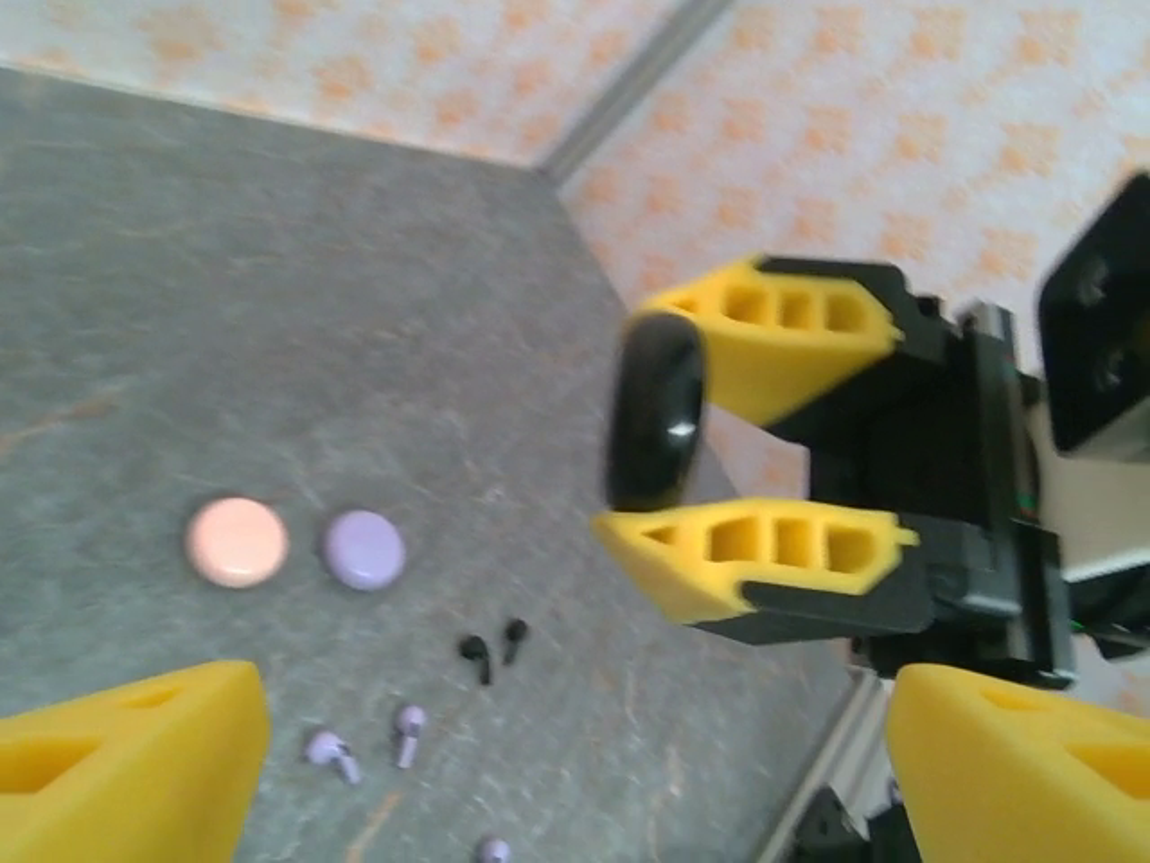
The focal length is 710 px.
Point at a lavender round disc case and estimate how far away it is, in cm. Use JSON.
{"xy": [363, 549], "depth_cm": 42.2}
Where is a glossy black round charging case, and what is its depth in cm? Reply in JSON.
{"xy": [651, 410], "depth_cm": 14.5}
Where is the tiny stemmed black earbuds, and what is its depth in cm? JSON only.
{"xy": [477, 648], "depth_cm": 45.4}
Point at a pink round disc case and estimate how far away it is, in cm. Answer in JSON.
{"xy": [239, 542], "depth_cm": 37.4}
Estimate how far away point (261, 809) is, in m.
0.335
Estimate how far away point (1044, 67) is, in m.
0.625
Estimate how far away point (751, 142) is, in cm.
78.7
